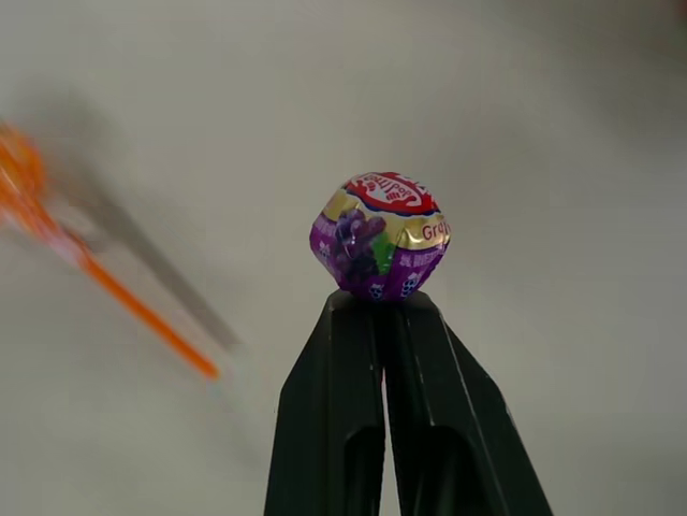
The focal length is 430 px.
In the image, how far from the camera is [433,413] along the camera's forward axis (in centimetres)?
6.1

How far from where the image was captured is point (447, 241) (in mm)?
82

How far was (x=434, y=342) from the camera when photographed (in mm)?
72

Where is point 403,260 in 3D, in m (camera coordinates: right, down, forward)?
(0.011, 0.000, 0.078)

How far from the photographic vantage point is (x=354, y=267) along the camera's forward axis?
0.264 ft

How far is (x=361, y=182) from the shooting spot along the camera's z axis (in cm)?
8.6

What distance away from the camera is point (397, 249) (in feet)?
0.26

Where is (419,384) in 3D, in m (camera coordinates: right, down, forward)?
(0.012, 0.019, 0.065)

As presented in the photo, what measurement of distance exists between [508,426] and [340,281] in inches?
1.52

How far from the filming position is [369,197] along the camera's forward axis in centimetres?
8.2

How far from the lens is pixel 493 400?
2.55 inches

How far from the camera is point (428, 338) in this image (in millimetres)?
73

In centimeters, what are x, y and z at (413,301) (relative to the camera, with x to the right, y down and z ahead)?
(1.4, 0.8, 8.3)
